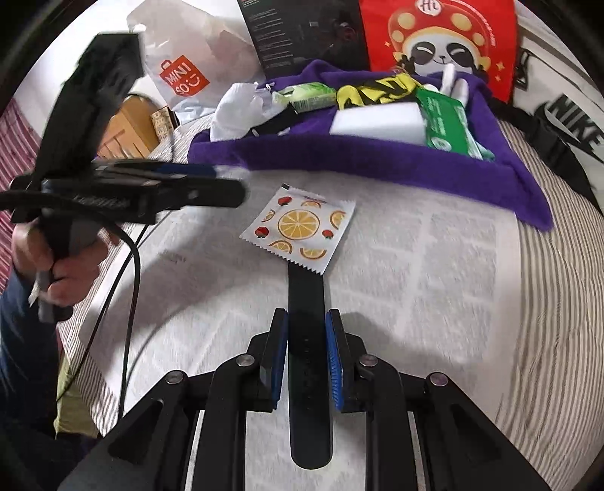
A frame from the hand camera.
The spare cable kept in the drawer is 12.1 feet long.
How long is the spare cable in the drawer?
The spare cable in the drawer is 12.1 feet long.
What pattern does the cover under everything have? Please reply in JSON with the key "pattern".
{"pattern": "stripes"}
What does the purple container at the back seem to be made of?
It seems to be made of a soft fabric, like felt or fleece.
Looking at this photo, is the pale green packet located at <307, 94> or the small square sachet located at <302, 230> farther from where the picture was taken? Return JSON.
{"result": "pale green packet"}
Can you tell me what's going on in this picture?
A gripper's jaws and a dark flat strip point at a small fruit-printed sachet lying on newspaper, with a purple bin of packets behind it and a hand holding another black device on the left.
Is it more than 5.7 cm from the camera to the spot at <296, 351>? Return JSON.
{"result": true}
Can you tell me which is farther away, the purple cloth located at <378, 159> or the crumpled white bag located at <236, 110>? Return JSON.
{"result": "crumpled white bag"}
For this image, determine the depth of the white sponge block located at <378, 121>. In cm, please. Return JSON.
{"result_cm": 16.1}
